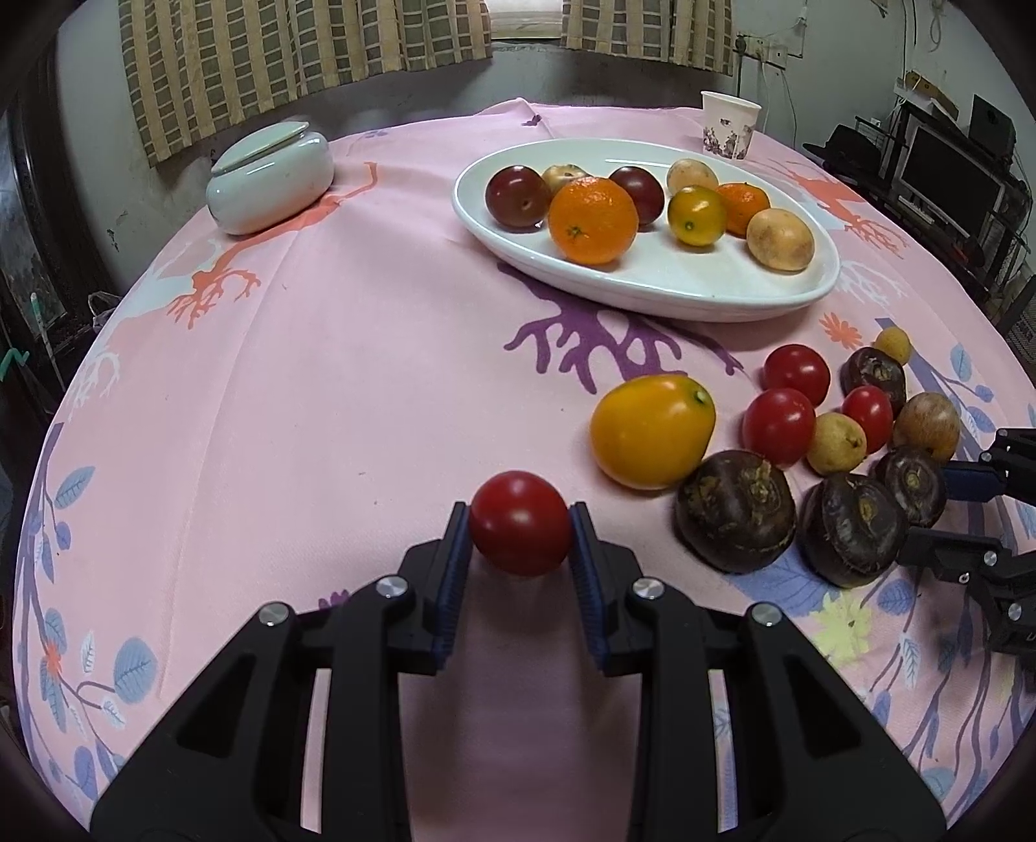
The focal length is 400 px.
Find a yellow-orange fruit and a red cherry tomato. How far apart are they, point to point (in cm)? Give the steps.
Yellow-orange fruit: pixel (651, 431), depth ≈ 10.7 cm
Red cherry tomato: pixel (520, 522), depth ≈ 10.3 cm
Gap in the image plane ≈ 4.4 cm
Depth gap = 10.7 - 10.3 = 0.4 cm
Distance = sqrt(gap in the image plane^2 + depth gap^2) = sqrt(4.4^2 + 0.4^2) = 4.4 cm
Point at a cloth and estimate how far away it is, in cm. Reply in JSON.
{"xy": [324, 389], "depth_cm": 16.1}
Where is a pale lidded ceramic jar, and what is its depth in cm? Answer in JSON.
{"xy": [270, 179], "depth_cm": 25.4}
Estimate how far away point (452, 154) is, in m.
0.329
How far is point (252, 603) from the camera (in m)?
0.104
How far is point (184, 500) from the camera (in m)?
0.124
